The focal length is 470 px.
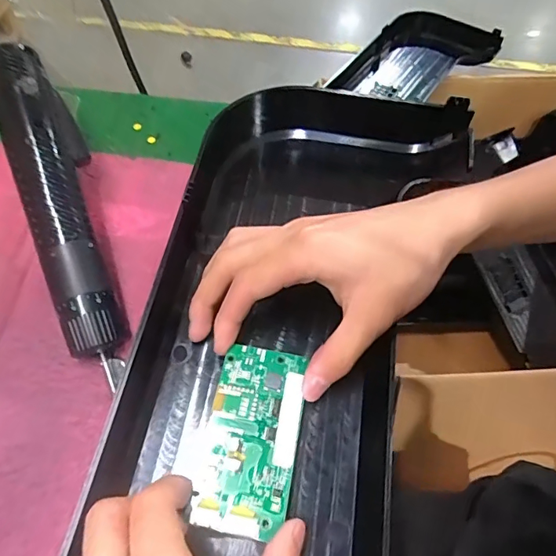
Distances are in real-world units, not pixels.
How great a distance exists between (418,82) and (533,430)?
0.591 m

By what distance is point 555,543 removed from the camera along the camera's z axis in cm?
36.5

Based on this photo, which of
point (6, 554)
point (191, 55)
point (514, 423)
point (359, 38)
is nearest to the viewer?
point (6, 554)

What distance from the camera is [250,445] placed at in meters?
0.243

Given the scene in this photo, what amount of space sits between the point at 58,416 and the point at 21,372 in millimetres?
37

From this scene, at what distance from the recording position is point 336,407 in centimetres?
26.5

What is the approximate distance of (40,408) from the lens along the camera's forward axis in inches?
10.47

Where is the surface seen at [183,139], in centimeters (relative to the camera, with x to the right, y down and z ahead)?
(-7.8, -11.3, 38.7)

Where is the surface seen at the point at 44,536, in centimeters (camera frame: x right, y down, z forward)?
(-11.5, 12.8, 23.1)

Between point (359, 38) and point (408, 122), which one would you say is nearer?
point (408, 122)

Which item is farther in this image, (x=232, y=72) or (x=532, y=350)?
(x=232, y=72)

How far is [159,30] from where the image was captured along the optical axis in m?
1.746

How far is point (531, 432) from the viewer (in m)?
0.560

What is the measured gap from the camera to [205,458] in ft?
0.790

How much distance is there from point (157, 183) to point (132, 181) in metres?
0.019

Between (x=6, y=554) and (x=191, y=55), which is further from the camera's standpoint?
(x=191, y=55)

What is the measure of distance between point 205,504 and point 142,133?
296 mm

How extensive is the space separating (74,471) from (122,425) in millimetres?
33

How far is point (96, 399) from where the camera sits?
10.56 inches

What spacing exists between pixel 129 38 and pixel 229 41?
13.72 inches

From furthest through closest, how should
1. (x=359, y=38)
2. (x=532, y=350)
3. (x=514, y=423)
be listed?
(x=359, y=38), (x=532, y=350), (x=514, y=423)

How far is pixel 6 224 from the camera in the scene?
330mm

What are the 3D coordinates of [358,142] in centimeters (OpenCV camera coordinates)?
(6.4, -10.8, 37.8)
